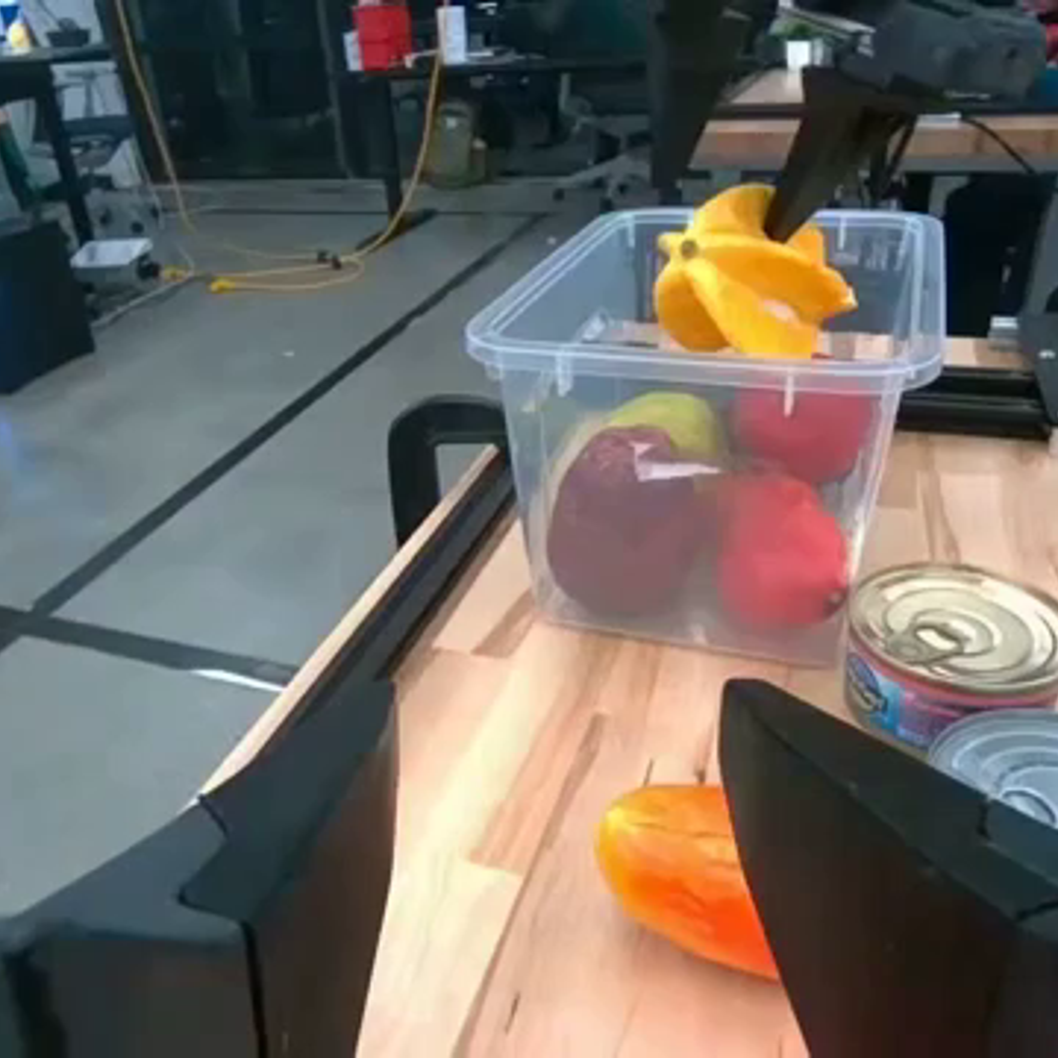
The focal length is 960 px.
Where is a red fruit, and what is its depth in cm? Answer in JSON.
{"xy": [812, 439], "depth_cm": 35.7}
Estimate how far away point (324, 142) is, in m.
5.346
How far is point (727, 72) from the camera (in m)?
0.396
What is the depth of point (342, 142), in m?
5.201
